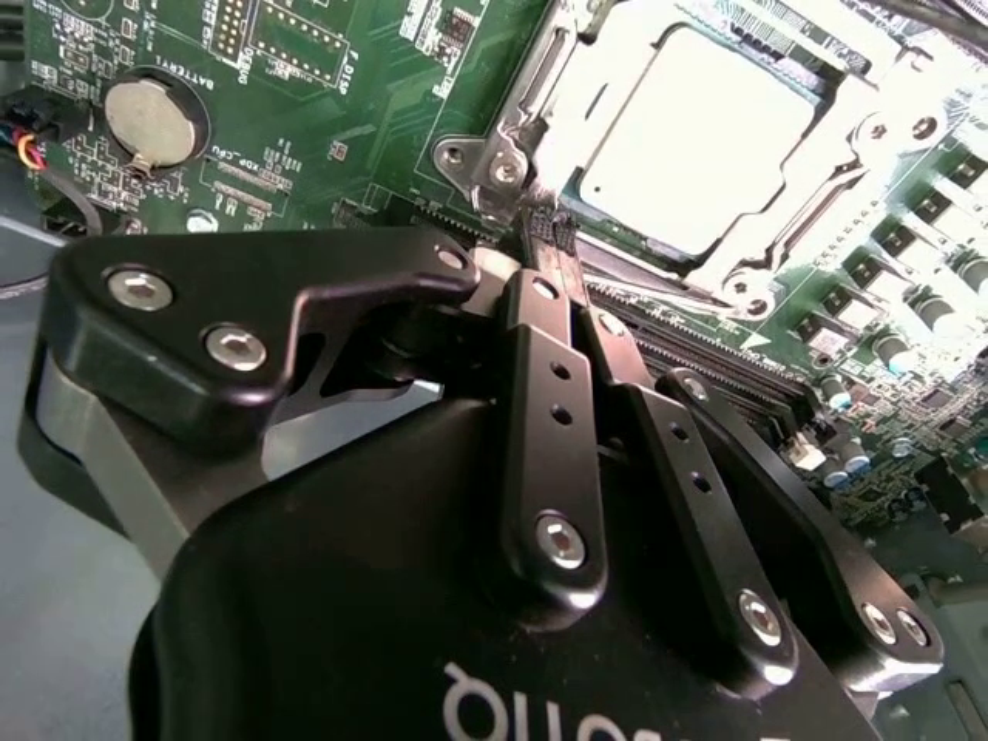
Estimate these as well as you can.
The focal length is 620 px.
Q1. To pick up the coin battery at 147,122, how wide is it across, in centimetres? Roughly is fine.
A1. 2 centimetres

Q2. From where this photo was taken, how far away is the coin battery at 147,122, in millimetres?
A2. 139 millimetres

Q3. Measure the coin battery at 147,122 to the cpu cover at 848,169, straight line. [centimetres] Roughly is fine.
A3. 16 centimetres

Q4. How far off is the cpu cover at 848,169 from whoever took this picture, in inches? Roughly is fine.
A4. 6 inches

